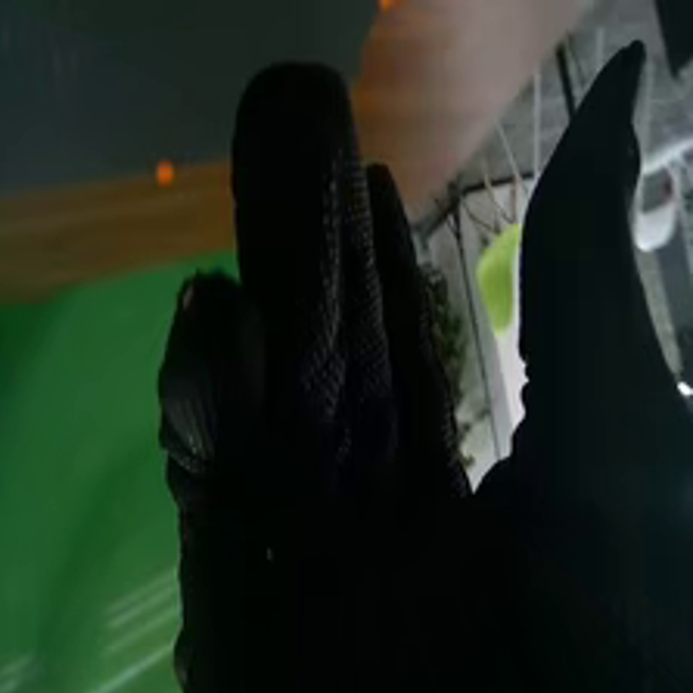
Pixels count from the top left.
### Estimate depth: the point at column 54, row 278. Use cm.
Around 34.3 centimeters.

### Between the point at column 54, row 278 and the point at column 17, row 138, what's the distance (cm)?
My estimate is 14.4 centimeters.

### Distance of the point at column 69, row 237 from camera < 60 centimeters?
yep

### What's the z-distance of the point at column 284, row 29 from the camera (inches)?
9.5 inches or so.

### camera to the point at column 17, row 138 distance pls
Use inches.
The point at column 17, row 138 sits about 8.9 inches away.

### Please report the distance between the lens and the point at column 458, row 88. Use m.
Maybe 0.364 meters.

